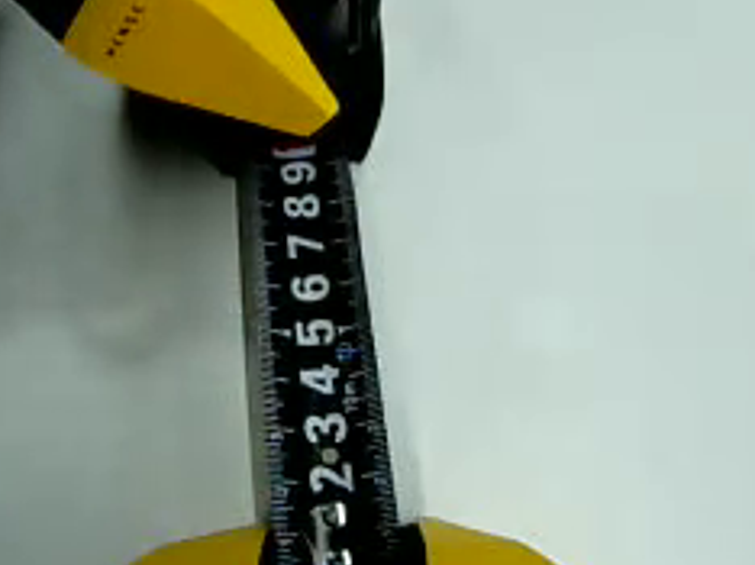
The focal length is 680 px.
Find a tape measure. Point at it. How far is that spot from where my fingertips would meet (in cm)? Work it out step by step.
Where the fingertips would meet: at (366, 497), depth ≈ 12.5 cm
Tape measure: at (330, 514), depth ≈ 10.5 cm
Forward = object depth - fingertip depth = 10.5 - 12.5 = -2.0 cm
Right of the fingertips ≈ -0.7 cm
Down from the fingertips ≈ -0.7 cm
Total distance = √(forward² + right² + down²) = √((-2.0)² + (-0.7)² + (-0.7)²) = 2.2 cm
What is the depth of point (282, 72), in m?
0.126
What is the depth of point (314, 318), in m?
0.125
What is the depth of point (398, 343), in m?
0.151
